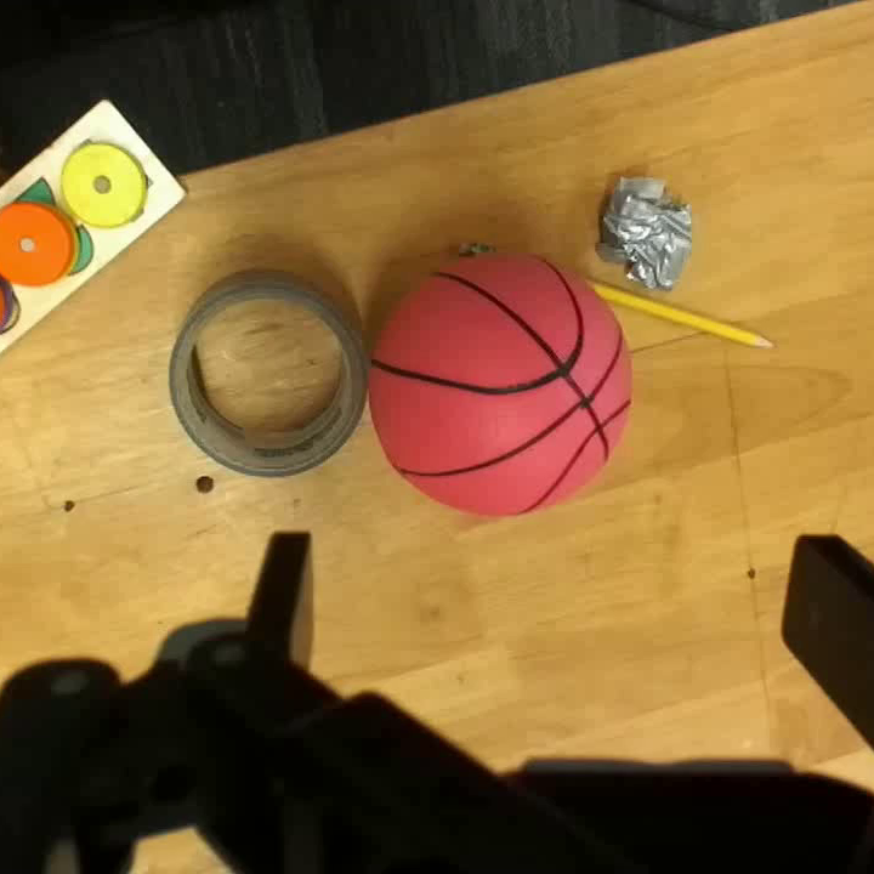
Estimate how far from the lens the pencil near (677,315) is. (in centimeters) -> About 46.8 cm from the camera.
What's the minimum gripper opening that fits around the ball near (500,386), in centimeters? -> roughly 11.0 cm
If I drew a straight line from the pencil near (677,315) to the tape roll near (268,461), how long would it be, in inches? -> About 8.9 in, straight-line.
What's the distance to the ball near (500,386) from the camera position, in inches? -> It's 13.8 in away.
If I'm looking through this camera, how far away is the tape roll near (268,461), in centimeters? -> Around 43.0 cm.
